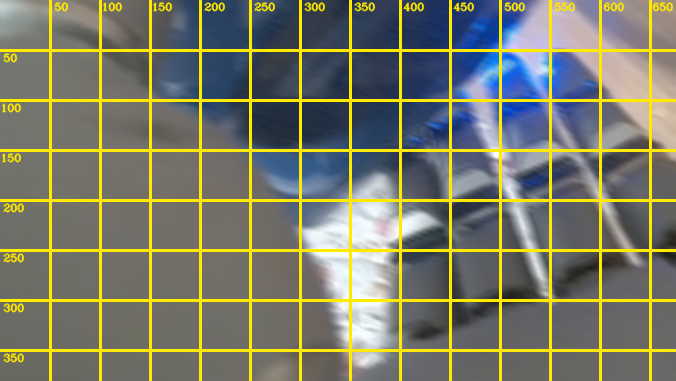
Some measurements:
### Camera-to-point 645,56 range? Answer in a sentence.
From the viewpoint of this photo, point 645,56 is 0.167 metres away.

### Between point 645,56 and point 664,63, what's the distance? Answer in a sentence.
The distance of point 645,56 from point 664,63 is about 0.009 metres.

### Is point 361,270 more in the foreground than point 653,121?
No.

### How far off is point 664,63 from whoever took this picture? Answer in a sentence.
From where the picture was taken, point 664,63 is about 0.160 metres away.

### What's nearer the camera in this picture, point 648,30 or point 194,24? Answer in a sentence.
Between point 648,30 and point 194,24, the one more in the foreground is point 194,24.

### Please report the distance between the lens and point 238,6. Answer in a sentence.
Seen from the camera, point 238,6 lies at a depth of 0.103 metres.

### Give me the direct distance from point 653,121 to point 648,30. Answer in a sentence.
From point 653,121 to point 648,30 it is 0.052 metres.

